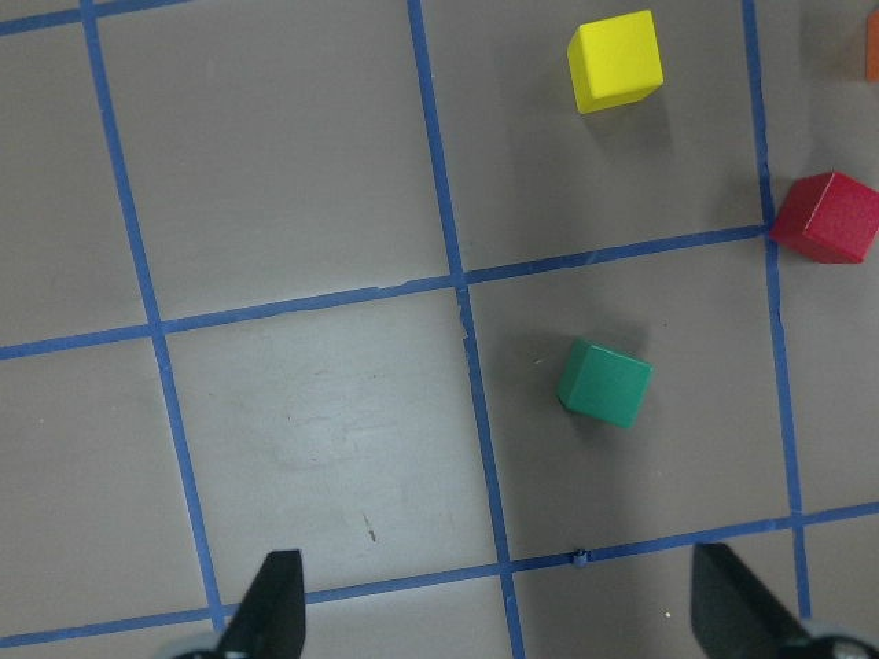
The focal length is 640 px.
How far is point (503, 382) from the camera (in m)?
0.506
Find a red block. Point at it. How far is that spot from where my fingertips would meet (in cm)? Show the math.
Where the fingertips would meet: pixel (492, 559), depth ≈ 16.0 cm
Red block: pixel (828, 216), depth ≈ 44.2 cm
Ahead = object depth − fingertip depth = 44.2 − 16.0 = 28.2 cm
Right of the fingertips ≈ 25.6 cm
Down from the fingertips ≈ -13.7 cm
Distance = √(ahead² + right² + down²) = √(28.2² + 25.6² + (-13.7)²) = 40.5 cm
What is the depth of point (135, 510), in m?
0.518
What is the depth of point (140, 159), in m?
0.484
